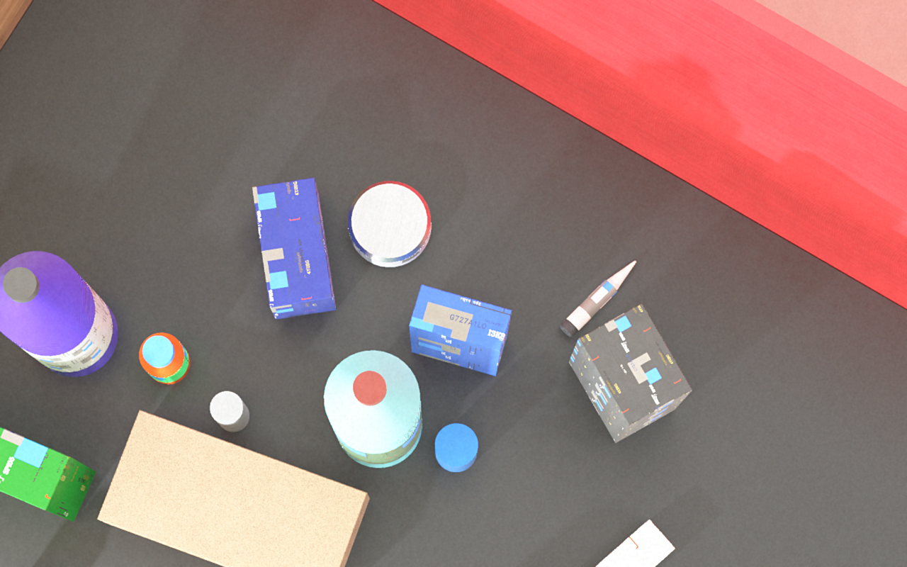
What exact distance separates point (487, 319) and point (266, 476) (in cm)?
27.7

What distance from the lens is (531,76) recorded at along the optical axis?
8.643 ft

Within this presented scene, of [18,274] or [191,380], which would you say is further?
[191,380]

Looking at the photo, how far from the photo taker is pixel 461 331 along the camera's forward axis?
214.9cm

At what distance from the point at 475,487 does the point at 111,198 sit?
18.93 inches

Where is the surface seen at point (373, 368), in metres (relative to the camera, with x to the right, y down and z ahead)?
(-0.073, 0.076, 2.052)

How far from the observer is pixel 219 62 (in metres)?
2.381

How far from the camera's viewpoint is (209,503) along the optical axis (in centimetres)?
222.2

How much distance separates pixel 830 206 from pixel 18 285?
90.1cm

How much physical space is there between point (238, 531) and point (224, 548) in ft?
0.069

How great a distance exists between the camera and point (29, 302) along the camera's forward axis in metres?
2.040

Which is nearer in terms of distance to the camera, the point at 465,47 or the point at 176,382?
the point at 176,382

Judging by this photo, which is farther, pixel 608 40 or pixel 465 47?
pixel 465 47

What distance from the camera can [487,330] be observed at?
214.9cm

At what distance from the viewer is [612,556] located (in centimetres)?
226.1

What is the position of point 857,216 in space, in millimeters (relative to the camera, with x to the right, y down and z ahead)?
(430, -71, 2423)

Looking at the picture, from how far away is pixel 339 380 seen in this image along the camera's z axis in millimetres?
2069
